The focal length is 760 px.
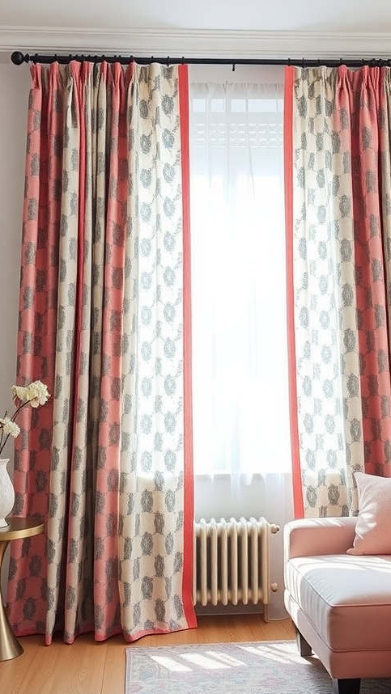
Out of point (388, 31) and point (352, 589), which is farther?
point (388, 31)

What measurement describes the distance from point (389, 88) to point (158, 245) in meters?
1.43

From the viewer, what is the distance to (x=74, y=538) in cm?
351

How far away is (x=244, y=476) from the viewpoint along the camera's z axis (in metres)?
3.85

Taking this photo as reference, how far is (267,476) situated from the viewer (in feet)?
12.6

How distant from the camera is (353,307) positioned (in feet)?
12.2

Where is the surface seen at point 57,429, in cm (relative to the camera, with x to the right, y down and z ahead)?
(-65, 38, 355)

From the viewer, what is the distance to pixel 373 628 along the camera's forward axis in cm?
252

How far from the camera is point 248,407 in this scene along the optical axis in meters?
3.84

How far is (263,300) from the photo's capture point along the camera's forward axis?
388 cm

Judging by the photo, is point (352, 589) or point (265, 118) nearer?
point (352, 589)

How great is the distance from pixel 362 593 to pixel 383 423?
1.24 metres

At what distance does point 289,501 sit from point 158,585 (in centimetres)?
76

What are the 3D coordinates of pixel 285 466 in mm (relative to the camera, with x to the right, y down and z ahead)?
(453, 601, 3822)

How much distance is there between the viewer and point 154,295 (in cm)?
376

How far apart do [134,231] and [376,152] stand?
1284 mm

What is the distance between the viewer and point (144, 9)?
3521 millimetres

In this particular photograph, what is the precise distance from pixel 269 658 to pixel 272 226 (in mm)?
2052

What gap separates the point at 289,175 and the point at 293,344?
863 millimetres

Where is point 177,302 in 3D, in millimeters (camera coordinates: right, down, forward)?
(-88, -219, 3749)

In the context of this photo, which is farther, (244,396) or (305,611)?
(244,396)
